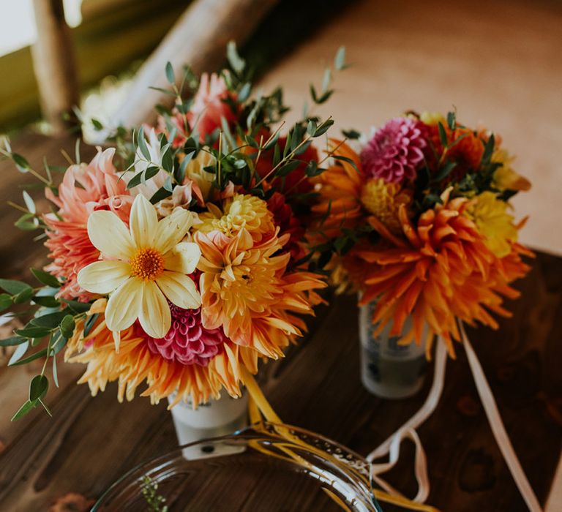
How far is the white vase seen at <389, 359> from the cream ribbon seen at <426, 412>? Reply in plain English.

The distance separating the white vase seen at <389, 359> and the cream ribbon seen at <426, 412> is roughly 6.9 cm.

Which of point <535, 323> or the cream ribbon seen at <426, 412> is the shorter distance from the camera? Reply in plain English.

Looking at point <535, 323> and the cream ribbon seen at <426, 412>, the camera sits closer to the cream ribbon seen at <426, 412>.

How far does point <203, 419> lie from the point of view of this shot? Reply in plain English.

The distance from the camera to point <203, 419> is 99.1 cm.

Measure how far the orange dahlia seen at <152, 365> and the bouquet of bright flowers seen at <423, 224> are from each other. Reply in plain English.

A straight line from the orange dahlia seen at <152, 365> to the bouquet of bright flowers seen at <423, 224> would be 29.0 cm long.

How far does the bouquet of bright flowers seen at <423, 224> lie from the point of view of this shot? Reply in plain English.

Seen from the camera, the bouquet of bright flowers seen at <423, 224> lies at a depth of 96.0 cm.

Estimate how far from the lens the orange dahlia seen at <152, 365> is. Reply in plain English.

The z-distance from the camera to the orange dahlia seen at <152, 365> is 87.4 cm.

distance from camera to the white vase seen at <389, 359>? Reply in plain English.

In camera coordinates, the white vase seen at <389, 359> has a depth of 108.1 cm.

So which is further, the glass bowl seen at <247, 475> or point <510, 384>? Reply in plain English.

Between the glass bowl seen at <247, 475> and point <510, 384>, the greater distance from the camera belongs to point <510, 384>.

